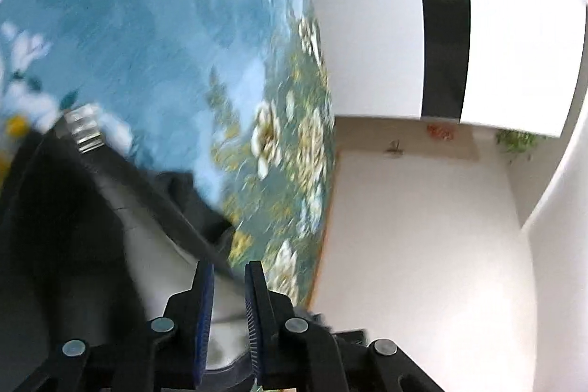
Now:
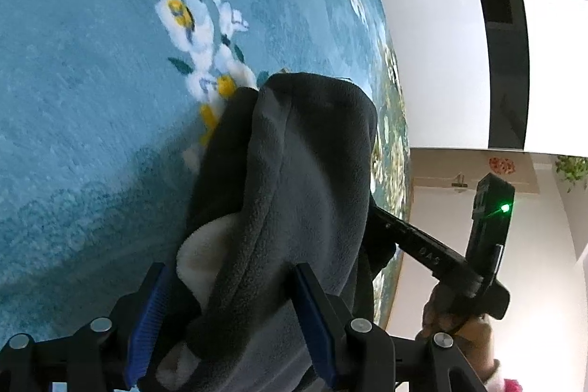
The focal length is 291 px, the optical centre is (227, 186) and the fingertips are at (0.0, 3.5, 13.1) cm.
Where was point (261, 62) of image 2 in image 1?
[66, 83]
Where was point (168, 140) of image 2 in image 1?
out of view
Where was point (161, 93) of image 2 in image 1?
out of view
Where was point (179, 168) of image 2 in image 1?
out of view
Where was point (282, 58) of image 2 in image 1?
[100, 67]
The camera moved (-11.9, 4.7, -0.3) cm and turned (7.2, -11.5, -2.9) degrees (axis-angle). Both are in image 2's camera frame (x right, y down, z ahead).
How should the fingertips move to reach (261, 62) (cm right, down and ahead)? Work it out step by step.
In image 1: (66, 83)
Lens distortion: too large to triangulate
Estimated depth ≈ 24.8 cm
Right of the camera ≈ 3.1 cm
Down from the camera ≈ -11.3 cm
Offset = (right, down, depth) − fingertips = (3.1, -11.3, 24.8) − (0.0, 3.5, 13.1) = (3.1, -14.8, 11.7) cm
Between the fingers? no
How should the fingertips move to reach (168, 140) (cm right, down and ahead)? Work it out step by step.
In image 1: out of view, so can't triangulate
Estimated depth ≈ 17.3 cm
Right of the camera = (x − centre x) × depth ÷ focal length = (168 − 227) × 17.3 ÷ 291 = -3.5 cm
Down from the camera = (y − centre y) × depth ÷ focal length = (140 − 186) × 17.3 ÷ 291 = -2.7 cm
Offset = (right, down, depth) − fingertips = (-3.5, -2.7, 17.3) − (0.0, 3.5, 13.1) = (-3.5, -6.2, 4.2) cm
Between the fingers? no
